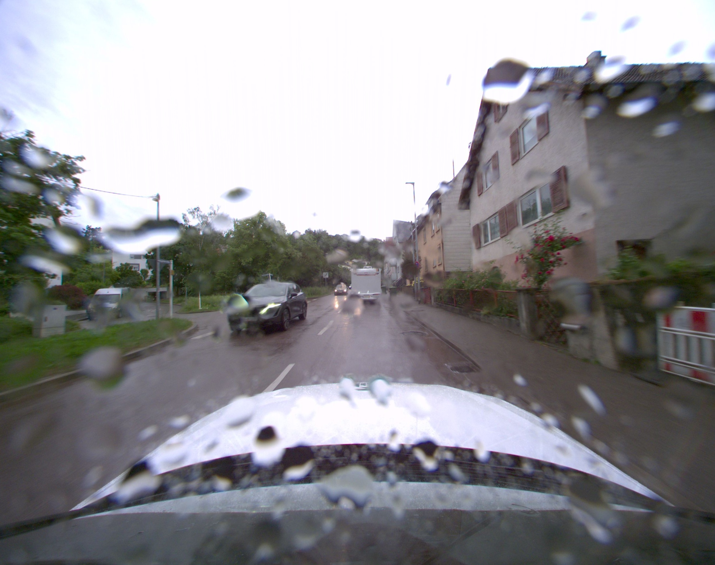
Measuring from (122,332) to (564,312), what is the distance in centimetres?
1109

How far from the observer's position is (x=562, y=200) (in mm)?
8242

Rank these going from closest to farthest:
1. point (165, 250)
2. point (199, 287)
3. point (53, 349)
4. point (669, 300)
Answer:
point (669, 300) → point (53, 349) → point (199, 287) → point (165, 250)

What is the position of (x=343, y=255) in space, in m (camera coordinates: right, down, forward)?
(-3.05, -4.08, 43.10)

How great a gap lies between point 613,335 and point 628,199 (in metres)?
5.51

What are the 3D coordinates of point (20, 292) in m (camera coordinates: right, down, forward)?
(-24.08, 0.84, 18.83)

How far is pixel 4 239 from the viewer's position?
9058 millimetres

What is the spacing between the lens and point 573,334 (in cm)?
489

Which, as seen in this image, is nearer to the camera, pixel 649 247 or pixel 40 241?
pixel 649 247

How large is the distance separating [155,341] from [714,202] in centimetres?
1527

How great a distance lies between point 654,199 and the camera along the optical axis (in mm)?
7299

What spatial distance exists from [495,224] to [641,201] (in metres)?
6.18

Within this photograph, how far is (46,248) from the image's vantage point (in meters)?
9.95

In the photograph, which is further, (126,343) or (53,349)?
(126,343)

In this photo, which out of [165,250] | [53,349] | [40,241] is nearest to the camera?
[53,349]

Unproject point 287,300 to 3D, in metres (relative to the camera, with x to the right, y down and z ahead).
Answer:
(-2.59, 0.65, 9.27)

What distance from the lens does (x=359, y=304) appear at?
764 inches

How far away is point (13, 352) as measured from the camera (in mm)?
5392

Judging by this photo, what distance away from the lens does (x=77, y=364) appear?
4.85 metres

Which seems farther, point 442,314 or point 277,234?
point 277,234

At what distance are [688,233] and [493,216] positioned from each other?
21.3 ft

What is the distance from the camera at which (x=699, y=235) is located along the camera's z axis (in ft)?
23.6

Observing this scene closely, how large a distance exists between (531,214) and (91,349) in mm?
14416
